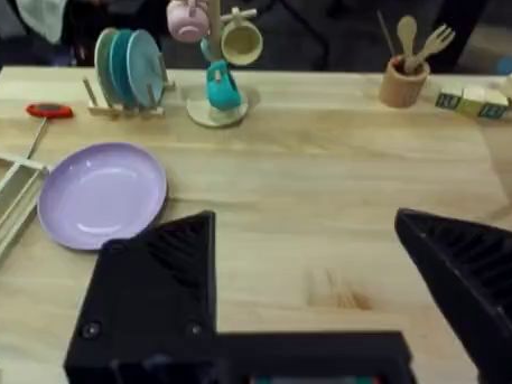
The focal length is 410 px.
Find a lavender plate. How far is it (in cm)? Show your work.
Pixel: (101, 199)
Endpoints: (40, 218), (164, 171)
Span in pixels = √((164 - 40)² + (218 - 171)²) = 133 px
Physical span ≈ 17.2 cm
Distance from the camera = focal length × physical span / span in pixels = 410 × 17.2 / 133 = 53.0 cm
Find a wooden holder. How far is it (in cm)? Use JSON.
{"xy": [402, 86], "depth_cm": 60.9}
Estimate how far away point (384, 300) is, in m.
0.469
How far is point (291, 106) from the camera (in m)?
0.655
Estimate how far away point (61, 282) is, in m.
0.499
